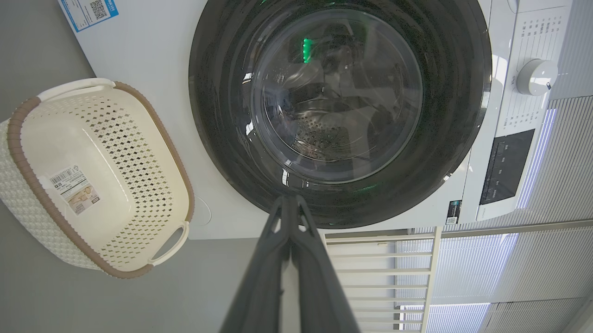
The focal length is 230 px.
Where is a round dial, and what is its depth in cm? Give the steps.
Position in the image: (536, 76)
Edges: (533, 96), (539, 58)
Size in the image = sqrt((539 - 533)^2 + (96 - 58)^2) = 38 px
Physical size: about 5.1 cm
Distance = focal length * physical size / size in the image = 230 * 5.1 / 38 = 30.9 cm
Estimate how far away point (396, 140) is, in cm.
39.5
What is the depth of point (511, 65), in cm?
30.7
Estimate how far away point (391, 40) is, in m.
0.33
